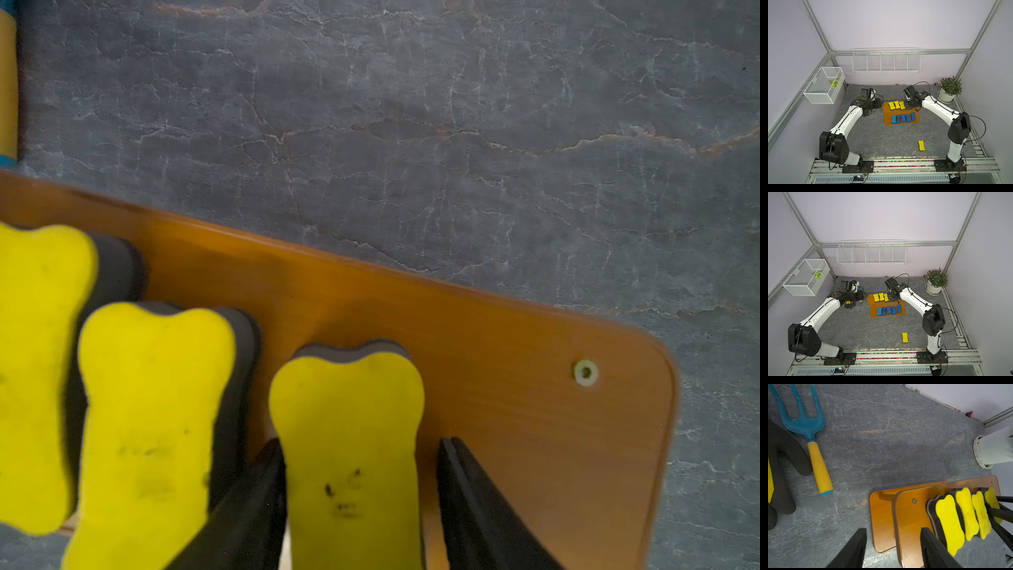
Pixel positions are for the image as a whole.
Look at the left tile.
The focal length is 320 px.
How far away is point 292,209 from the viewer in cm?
23.7

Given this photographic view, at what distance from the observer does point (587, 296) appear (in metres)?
0.26

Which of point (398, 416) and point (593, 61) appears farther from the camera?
point (593, 61)

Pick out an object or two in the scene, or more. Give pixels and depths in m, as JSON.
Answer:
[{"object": "end eraser", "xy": [351, 444], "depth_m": 0.078}]

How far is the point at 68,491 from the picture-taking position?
0.243 ft

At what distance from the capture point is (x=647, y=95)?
25.9cm

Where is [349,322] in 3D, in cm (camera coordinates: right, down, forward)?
(-1.0, 1.1, 9.8)

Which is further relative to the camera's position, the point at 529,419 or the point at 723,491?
the point at 723,491

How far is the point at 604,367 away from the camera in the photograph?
0.10 metres

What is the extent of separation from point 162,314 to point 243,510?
0.04 m

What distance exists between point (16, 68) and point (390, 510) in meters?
0.35

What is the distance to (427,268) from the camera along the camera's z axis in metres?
0.25

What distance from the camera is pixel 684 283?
0.863 ft

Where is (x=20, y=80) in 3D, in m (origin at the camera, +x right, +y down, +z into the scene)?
(-0.269, -0.142, 0.219)

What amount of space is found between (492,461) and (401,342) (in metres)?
0.04

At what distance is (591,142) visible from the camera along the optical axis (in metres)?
0.26

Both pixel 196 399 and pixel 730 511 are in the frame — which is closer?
pixel 196 399
